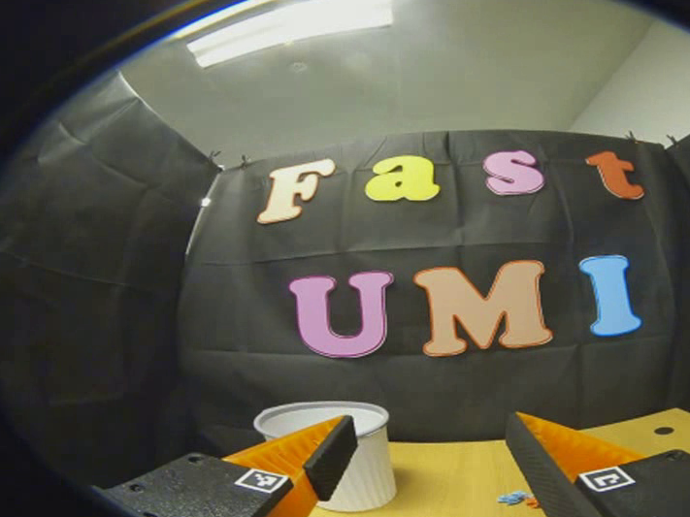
From where the picture was taken, point x=289, y=345 is about 0.71 m away.
Out of point x=336, y=350 and point x=264, y=220, closest to the camera is point x=336, y=350.
As far as I can tell, point x=531, y=268 is 0.57 m from the camera.
The actual distance between point x=264, y=220 and point x=531, y=268 is close to 0.70 m.
